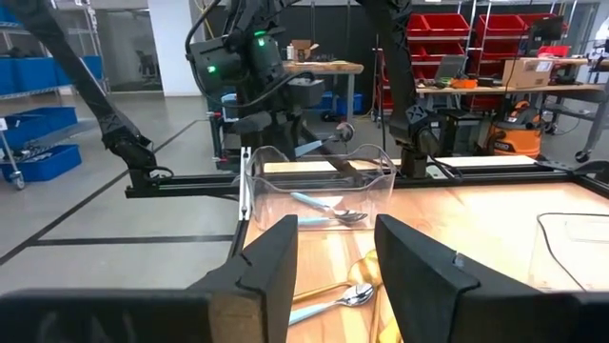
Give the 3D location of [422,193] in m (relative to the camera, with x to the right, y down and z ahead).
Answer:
(0.249, 0.046, 0.655)

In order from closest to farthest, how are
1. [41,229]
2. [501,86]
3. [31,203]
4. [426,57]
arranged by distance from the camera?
[41,229] < [31,203] < [501,86] < [426,57]

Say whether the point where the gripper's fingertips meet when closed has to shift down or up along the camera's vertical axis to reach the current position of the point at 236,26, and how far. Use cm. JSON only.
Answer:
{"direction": "up", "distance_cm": 23.3}

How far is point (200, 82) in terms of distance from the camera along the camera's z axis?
463 mm

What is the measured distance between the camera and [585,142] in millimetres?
3357

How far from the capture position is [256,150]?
2.047ft

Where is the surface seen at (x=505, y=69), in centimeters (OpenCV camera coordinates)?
(183.1, -94.8, 279.2)

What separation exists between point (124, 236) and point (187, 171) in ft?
3.365

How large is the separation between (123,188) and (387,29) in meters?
2.868

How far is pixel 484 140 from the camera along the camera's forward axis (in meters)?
2.932

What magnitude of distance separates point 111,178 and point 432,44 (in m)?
3.933

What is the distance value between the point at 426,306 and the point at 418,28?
433.2 centimetres

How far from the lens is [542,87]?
2.754m

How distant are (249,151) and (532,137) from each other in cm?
300.7

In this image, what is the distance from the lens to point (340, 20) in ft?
12.543

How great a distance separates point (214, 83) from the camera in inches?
18.50

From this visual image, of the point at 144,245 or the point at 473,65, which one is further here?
the point at 473,65

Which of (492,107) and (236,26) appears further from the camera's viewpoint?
(492,107)

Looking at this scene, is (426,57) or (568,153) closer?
(568,153)

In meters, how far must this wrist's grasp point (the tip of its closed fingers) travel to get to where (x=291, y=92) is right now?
0.410

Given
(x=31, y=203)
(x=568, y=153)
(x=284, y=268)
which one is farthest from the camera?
(x=568, y=153)

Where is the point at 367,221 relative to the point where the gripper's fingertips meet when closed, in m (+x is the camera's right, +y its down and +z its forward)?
(0.099, 0.069, 0.439)

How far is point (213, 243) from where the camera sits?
76.33 inches

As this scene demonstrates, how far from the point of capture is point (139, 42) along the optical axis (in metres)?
5.402

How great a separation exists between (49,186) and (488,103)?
14.635 ft

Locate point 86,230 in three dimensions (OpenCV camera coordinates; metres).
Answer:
(-1.538, 0.402, 2.122)

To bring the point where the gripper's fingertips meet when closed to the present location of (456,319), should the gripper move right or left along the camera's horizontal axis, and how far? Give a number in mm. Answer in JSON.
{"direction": "right", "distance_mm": 18}
